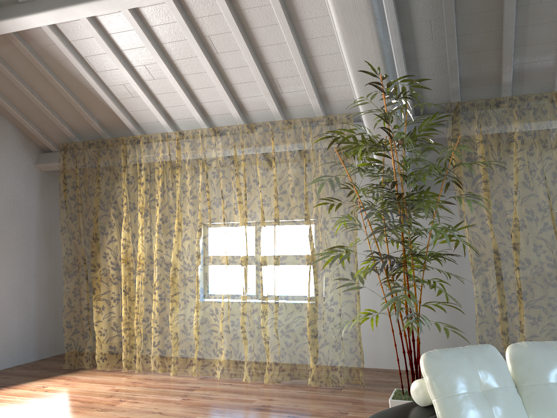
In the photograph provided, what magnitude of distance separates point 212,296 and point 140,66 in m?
8.65

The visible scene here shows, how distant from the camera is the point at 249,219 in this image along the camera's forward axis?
13.9 meters

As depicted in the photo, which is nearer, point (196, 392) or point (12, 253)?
point (196, 392)

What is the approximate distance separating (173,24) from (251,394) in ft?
10.9

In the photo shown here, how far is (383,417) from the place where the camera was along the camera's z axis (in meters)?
2.43

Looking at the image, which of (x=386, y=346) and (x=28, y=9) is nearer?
(x=28, y=9)

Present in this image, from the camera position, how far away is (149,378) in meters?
5.45

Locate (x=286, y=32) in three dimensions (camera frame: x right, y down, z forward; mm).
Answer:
(65, -1468, 4455)

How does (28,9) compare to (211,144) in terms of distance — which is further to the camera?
(211,144)

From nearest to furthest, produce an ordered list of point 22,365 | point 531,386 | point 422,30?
1. point 531,386
2. point 422,30
3. point 22,365

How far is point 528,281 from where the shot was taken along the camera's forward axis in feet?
31.9

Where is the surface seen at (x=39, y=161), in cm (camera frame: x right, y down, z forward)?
(-294, -59, 659)

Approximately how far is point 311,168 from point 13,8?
8.62 metres

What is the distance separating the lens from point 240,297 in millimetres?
13812

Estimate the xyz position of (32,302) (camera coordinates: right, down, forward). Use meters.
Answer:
(-2.96, 1.12, 6.48)

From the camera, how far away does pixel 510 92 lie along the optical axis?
4.70 metres

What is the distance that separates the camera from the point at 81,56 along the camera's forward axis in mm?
5139

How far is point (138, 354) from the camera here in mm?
20428

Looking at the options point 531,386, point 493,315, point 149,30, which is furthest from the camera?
point 493,315

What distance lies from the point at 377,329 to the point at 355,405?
4.79 feet

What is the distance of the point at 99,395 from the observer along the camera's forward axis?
15.9 feet

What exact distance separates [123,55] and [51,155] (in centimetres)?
216

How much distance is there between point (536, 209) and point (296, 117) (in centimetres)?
647
